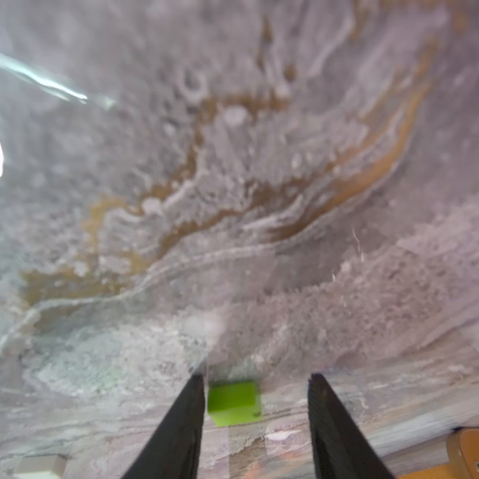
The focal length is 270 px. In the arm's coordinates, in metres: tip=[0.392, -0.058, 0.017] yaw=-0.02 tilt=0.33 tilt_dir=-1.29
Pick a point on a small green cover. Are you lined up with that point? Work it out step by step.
Small green cover: pixel (232, 400)
Going straight down, the gripper lands at: (257, 387)
Error right in the image ≈ -0.009 m
Error up in the image ≈ -0.004 m
Image right, in the arm's axes = (cos(yaw), sin(yaw)) = (cos(-0.02), sin(-0.02)) = (1.000, -0.020)
Image up, in the arm's axes = (-sin(yaw), cos(yaw)) = (0.020, 1.000)
Move = error right * image right + error up * image up = -0.009 * (1.000, -0.020) + (-0.004) * (0.020, 1.000) = (-0.009, -0.004) m
Target = tip + move = (0.392, -0.058) + (-0.009, -0.004) = (0.383, -0.062) m
Distance to move = sqrt((-0.009)^2 + (-0.004)^2) = 0.010 m
Lined up (within 0.02 m)? 0.010 < 0.02, so yes
